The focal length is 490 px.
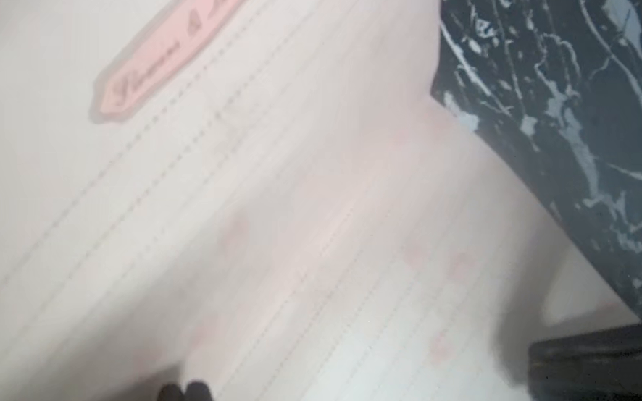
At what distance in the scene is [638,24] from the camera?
0.203m

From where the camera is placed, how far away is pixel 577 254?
182 mm

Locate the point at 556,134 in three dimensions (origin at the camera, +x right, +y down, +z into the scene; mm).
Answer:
(72, -22, 181)

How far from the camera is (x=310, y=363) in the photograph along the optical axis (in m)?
0.122

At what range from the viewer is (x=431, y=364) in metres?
0.139

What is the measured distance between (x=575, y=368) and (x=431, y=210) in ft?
0.160

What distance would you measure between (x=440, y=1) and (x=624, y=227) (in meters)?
0.093

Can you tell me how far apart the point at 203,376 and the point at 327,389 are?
3.0 centimetres

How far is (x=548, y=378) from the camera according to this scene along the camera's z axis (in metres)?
0.150

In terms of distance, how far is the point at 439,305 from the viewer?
14.4cm

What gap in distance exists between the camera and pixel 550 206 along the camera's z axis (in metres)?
0.178

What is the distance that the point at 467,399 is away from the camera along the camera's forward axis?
0.472 ft

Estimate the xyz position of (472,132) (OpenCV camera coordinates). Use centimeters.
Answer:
(4.3, -2.1, 16.4)

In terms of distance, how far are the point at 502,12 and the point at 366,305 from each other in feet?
0.340

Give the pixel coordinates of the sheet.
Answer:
(34, 201)
